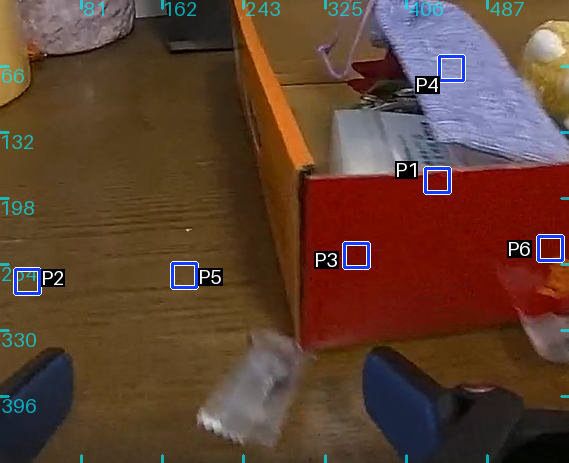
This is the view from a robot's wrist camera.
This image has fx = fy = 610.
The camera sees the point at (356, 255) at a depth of 0.180 m.
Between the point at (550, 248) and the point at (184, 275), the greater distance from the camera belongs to the point at (184, 275).
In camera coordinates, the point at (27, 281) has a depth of 0.234 m.
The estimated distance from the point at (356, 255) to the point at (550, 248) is 0.068 m.
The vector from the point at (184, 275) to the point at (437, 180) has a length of 0.115 m.
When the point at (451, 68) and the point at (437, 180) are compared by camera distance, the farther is the point at (451, 68).
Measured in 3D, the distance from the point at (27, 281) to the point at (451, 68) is 0.187 m.
